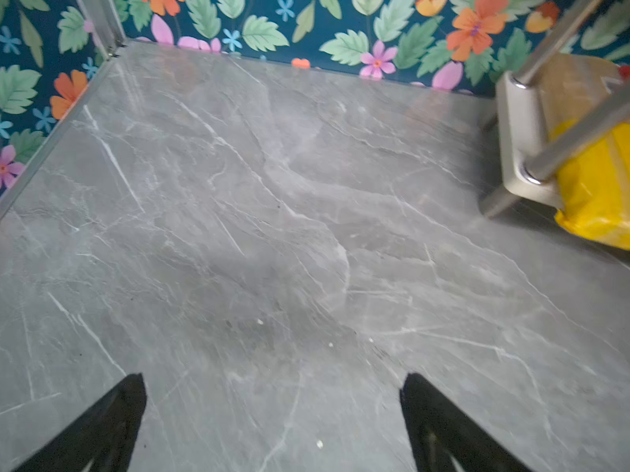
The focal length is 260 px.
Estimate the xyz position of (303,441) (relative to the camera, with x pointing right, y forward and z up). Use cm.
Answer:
(-1.1, 21.5, -15.7)

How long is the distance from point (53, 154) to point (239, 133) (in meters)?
0.24

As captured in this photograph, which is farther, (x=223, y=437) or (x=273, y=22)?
(x=273, y=22)

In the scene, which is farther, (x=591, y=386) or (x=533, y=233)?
(x=533, y=233)

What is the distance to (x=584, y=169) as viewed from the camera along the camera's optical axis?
280 mm

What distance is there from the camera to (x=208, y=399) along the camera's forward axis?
213 millimetres

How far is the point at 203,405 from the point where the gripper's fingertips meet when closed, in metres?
0.16

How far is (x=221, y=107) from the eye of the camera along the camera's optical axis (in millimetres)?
377

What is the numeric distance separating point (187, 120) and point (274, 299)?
27.0cm

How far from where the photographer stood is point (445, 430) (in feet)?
0.26

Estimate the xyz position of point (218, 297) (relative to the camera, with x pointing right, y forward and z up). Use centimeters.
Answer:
(-9.8, 25.2, -5.8)

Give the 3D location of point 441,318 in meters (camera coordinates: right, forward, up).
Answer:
(0.125, 0.289, -0.079)

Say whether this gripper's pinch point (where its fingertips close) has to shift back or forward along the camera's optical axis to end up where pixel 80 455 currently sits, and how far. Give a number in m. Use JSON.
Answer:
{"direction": "back", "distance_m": 0.041}

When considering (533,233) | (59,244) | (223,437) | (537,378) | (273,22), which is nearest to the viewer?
(223,437)

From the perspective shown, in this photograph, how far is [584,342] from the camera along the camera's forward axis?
0.31 metres

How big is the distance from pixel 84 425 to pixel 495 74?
2.074 feet

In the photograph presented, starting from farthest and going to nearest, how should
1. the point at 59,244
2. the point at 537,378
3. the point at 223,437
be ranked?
1. the point at 537,378
2. the point at 59,244
3. the point at 223,437

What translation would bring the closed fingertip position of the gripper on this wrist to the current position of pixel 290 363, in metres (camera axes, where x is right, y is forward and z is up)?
(-0.010, 0.145, -0.058)

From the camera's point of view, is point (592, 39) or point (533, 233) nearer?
point (533, 233)

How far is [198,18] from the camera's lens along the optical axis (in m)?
0.42

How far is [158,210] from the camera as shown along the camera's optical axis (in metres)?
0.28

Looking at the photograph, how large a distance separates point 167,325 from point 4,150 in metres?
0.33

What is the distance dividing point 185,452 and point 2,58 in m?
0.48

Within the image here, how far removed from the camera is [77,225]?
25.7 centimetres

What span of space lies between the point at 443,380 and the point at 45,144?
1.722 ft

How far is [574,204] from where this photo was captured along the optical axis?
0.27m

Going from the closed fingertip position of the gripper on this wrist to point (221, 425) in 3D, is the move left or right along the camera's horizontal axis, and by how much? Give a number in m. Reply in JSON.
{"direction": "left", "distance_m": 0.063}
